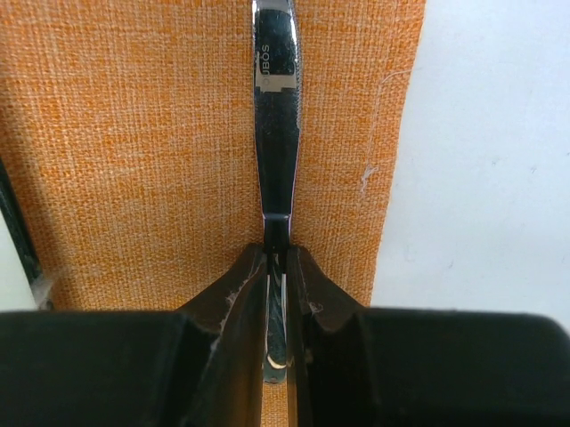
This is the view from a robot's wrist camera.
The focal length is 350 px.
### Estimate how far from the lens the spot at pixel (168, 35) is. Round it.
10 cm

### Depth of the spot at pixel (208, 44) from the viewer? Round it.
11 cm

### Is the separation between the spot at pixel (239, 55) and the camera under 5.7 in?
yes

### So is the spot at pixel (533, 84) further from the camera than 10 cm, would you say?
yes

